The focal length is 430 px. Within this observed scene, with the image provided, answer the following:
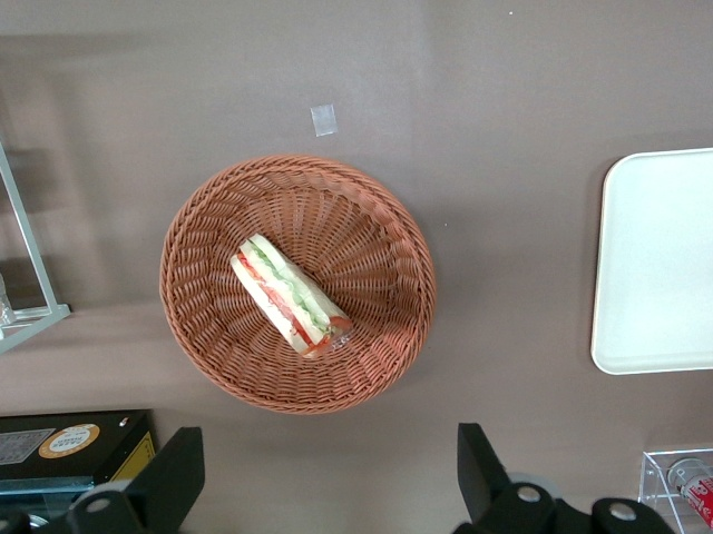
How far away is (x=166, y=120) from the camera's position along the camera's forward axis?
1.547 ft

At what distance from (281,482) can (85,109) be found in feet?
1.732

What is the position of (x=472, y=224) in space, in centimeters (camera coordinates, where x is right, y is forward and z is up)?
(12.9, 49.2, 5.6)

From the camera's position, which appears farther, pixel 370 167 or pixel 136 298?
pixel 136 298

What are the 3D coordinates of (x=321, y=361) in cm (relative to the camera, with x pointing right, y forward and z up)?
(-4.7, 52.6, -10.7)

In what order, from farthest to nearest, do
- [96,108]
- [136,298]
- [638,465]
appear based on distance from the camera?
[638,465]
[136,298]
[96,108]

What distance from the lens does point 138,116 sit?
1.545 ft

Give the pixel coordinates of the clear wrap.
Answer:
(291, 295)

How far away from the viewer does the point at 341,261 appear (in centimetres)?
49.8

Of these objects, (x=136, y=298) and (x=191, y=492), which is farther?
(x=136, y=298)

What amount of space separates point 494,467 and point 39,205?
58.0cm

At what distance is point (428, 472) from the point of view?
590 millimetres

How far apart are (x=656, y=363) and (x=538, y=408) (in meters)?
0.151

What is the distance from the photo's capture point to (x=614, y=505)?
3.78 inches

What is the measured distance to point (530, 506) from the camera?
9.7 centimetres

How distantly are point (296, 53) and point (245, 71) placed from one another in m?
0.058

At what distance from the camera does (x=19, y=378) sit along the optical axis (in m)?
0.571

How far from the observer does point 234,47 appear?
17.67 inches
